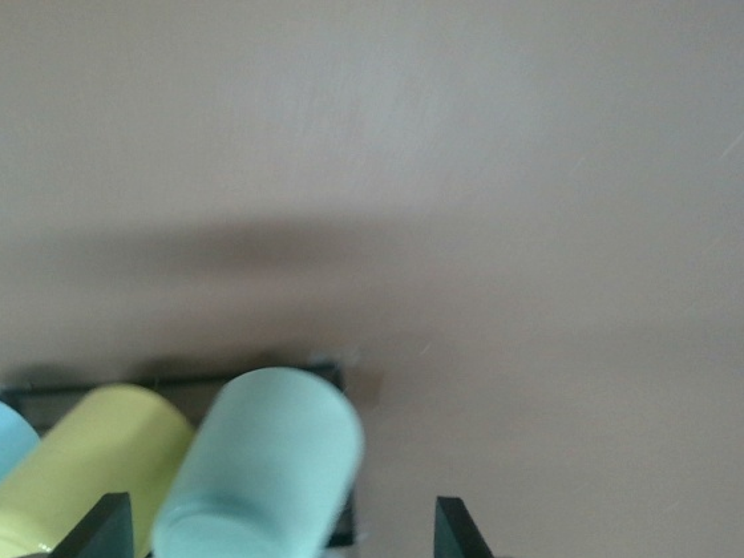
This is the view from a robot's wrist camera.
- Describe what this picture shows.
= A blurry close-up shows a row of pastel cups on a dark rack against a plain greyish-beige surface, with two dark gripper fingers at the bottom edge.
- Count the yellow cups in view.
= one
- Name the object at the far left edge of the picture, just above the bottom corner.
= a blue cup, partly in view
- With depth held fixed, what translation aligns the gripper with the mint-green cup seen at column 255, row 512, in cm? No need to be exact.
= 1 to the left, 0 down
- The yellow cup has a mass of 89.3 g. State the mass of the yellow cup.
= The yellow cup has a mass of 89.3 g.
